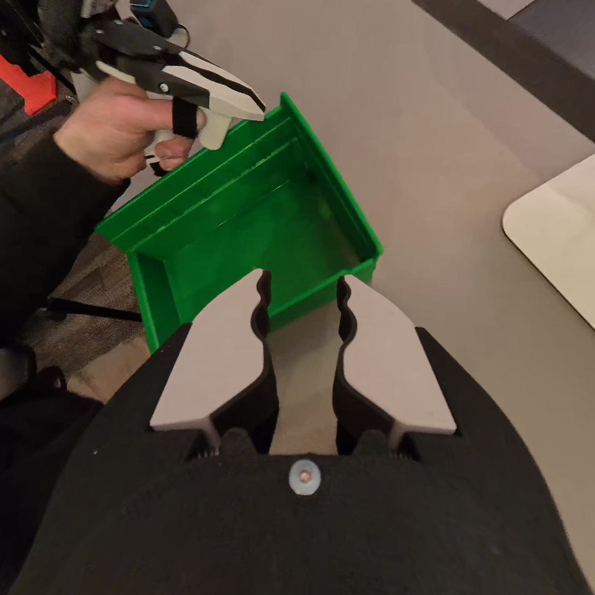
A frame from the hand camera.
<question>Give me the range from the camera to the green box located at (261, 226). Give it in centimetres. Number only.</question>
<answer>37.2</answer>
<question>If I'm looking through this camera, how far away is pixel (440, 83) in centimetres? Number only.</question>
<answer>32.9</answer>
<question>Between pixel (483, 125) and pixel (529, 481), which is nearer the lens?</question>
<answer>pixel (529, 481)</answer>
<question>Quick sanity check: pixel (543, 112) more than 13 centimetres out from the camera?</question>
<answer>Yep.</answer>
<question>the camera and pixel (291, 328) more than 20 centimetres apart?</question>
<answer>Yep.</answer>
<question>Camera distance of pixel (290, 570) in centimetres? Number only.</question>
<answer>3.9</answer>
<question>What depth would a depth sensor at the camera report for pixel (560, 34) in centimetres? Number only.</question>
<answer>29.3</answer>
